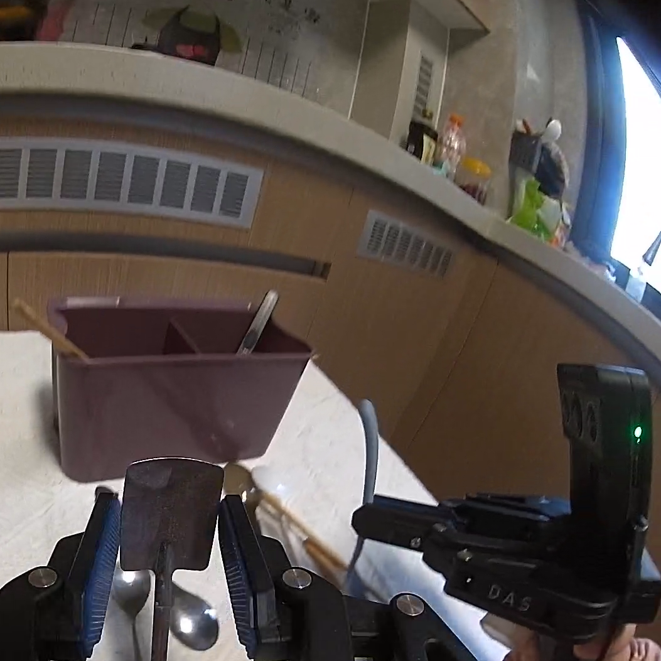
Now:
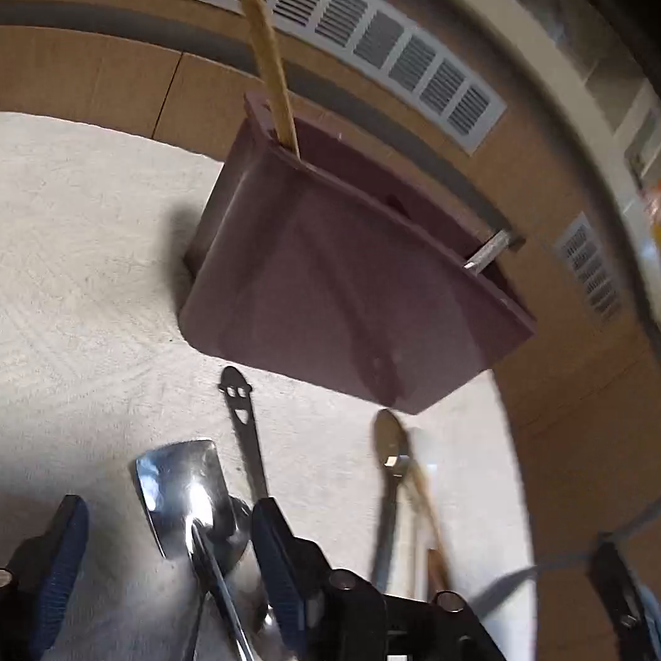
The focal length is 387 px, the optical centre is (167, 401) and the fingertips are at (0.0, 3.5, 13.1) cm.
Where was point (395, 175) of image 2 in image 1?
[170, 308]
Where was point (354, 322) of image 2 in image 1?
[186, 415]
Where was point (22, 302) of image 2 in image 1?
out of view
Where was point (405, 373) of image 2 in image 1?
[238, 433]
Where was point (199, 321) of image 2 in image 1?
[73, 462]
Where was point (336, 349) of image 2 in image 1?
[180, 439]
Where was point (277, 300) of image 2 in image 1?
[118, 429]
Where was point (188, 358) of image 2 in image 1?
[74, 489]
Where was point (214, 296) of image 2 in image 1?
[71, 447]
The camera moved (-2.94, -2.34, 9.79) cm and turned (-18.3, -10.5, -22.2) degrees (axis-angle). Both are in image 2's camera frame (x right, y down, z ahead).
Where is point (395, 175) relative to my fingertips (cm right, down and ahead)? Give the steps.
Match in image 1: (170, 308)
Lens distortion: too large to triangulate
Estimated depth ≈ 15.4 cm
Right of the camera ≈ 12.2 cm
Down from the camera ≈ -12.1 cm
Offset = (right, down, depth) - fingertips = (12.2, -12.1, 15.4) - (0.0, 3.5, 13.1) = (12.2, -15.6, 2.3) cm
Between the fingers? no
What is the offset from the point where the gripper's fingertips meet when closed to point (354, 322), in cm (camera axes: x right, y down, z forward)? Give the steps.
Match in image 1: (186, 415)
Lens distortion: too large to triangulate
Estimated depth ≈ 15.4 cm
Right of the camera ≈ 8.3 cm
Down from the camera ≈ -3.5 cm
Offset = (right, down, depth) - fingertips = (8.3, -3.5, 15.4) - (0.0, 3.5, 13.1) = (8.3, -7.0, 2.3) cm
Between the fingers? no
